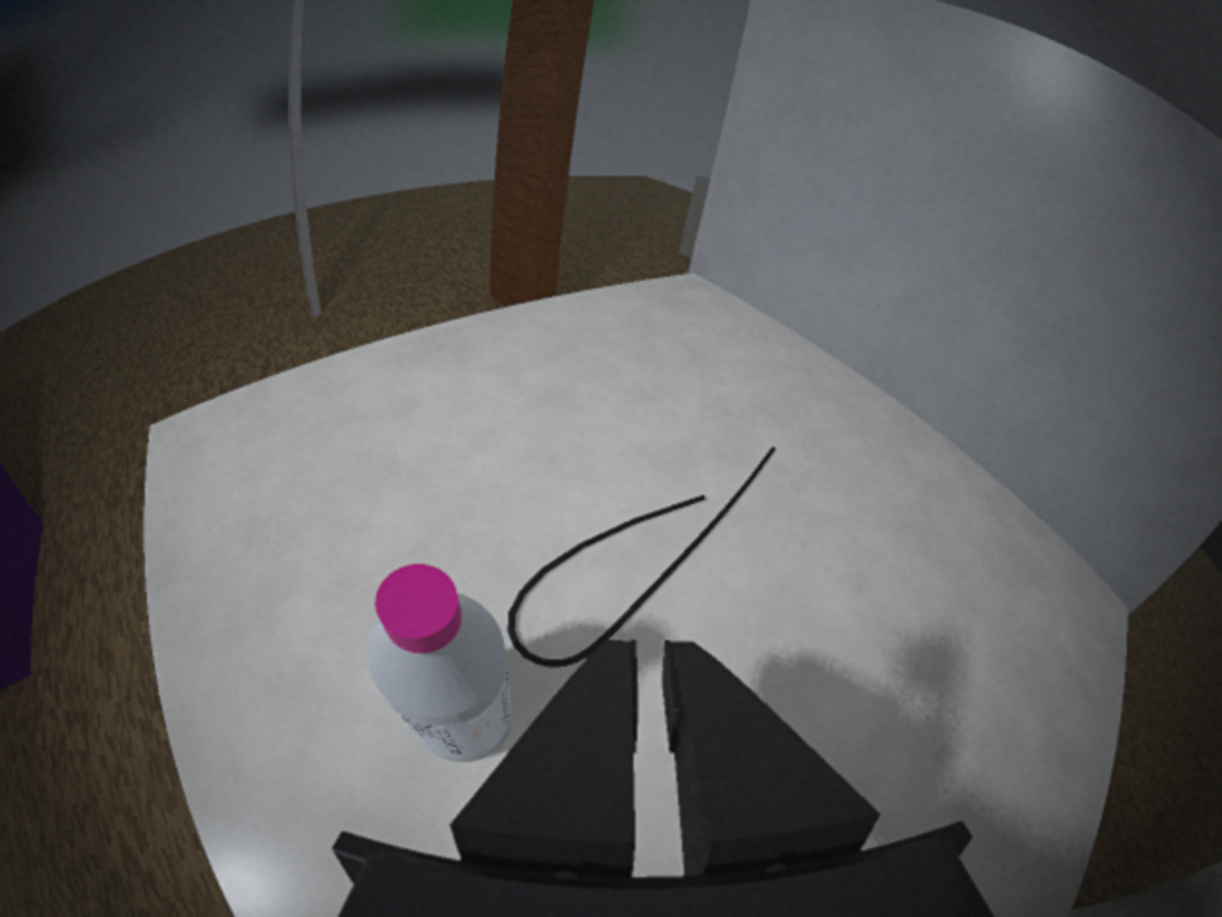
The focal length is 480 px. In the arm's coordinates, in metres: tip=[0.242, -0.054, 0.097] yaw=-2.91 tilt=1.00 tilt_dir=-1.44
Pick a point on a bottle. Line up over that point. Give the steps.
Bottle: at (440, 663)
Going straight down, the gripper lands at: (595, 752)
Offset right in the picture ≈ -0.071 m
Offset up in the picture ≈ -0.001 m
Picture right, in the arm's axes = (cos(yaw), sin(yaw)) = (cos(-2.91), sin(-2.91)) = (-0.973, -0.230)
Picture up, in the arm's axes = (-sin(yaw), cos(yaw)) = (0.230, -0.973)
Move = offset right * picture right + offset up * picture up = -0.071 * (-0.973, -0.230) + (-0.001) * (0.230, -0.973) = (0.069, 0.017) m
New position = tip + move = (0.242, -0.054) + (0.069, 0.017) = (0.311, -0.037) m
Length of the move = sqrt(0.069^2 + 0.017^2) = 0.071 m
Lined up before the move (within 0.02 m)? 0.071 >= 0.02, so no
